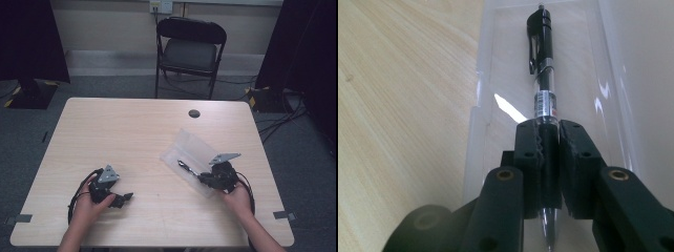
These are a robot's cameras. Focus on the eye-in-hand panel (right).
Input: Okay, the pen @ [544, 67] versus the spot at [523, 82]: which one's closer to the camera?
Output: The pen @ [544, 67]
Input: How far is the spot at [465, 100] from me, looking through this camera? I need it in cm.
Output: About 14.4 cm
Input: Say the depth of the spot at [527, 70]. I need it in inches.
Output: About 5.7 in
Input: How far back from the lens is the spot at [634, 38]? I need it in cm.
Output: About 14.0 cm
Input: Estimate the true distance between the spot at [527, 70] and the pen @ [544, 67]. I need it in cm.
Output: About 3.0 cm
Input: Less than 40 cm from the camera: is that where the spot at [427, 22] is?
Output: Yes
